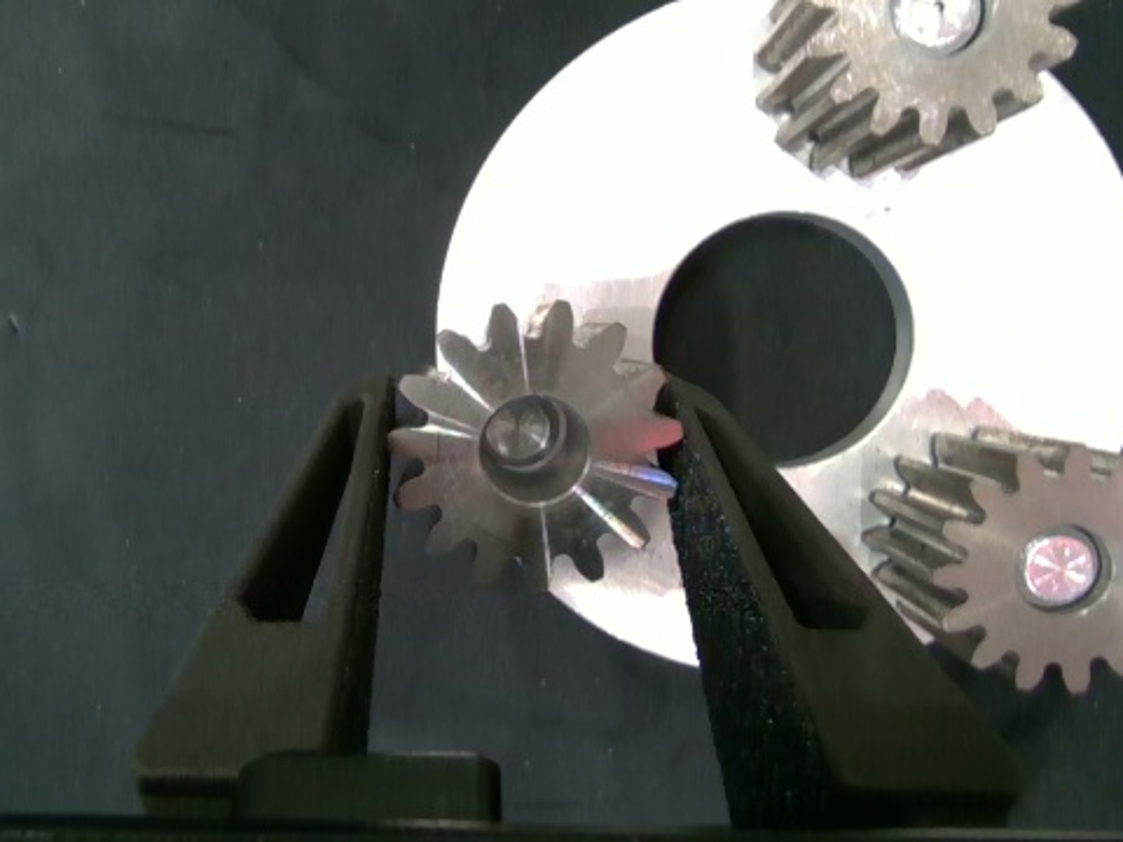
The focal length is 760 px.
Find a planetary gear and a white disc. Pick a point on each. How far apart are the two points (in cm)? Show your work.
Planetary gear: pixel (1025, 541), depth ≈ 12.7 cm
White disc: pixel (635, 162), depth ≈ 15.2 cm
Offset in the image plane ≈ 9.4 cm
Depth offset = 15.2 - 12.7 = 2.5 cm
Straight-line distance = √(offset in the image plane² + depth offset²) = √(9.4² + 2.5²) = 9.7 cm
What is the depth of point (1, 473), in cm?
17.3
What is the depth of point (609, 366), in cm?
10.8
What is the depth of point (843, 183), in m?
0.151
